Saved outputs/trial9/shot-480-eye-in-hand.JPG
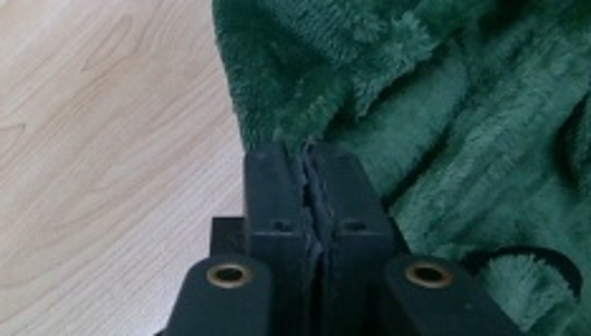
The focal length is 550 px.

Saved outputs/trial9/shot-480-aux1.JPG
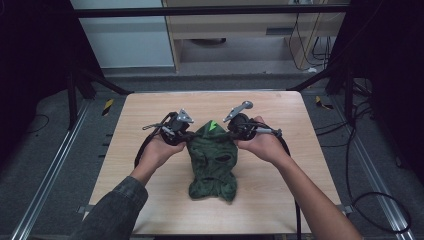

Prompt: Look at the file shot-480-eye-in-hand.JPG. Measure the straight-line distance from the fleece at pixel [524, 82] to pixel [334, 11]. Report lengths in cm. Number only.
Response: 6.6

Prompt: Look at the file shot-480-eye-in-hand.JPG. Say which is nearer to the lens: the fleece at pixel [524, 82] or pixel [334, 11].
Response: pixel [334, 11]

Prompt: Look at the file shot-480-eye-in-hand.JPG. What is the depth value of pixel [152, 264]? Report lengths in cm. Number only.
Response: 22.0

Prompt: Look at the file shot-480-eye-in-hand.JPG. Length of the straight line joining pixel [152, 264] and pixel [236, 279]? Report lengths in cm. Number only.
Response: 15.7

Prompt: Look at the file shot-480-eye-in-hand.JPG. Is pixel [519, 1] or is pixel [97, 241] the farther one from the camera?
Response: pixel [97, 241]

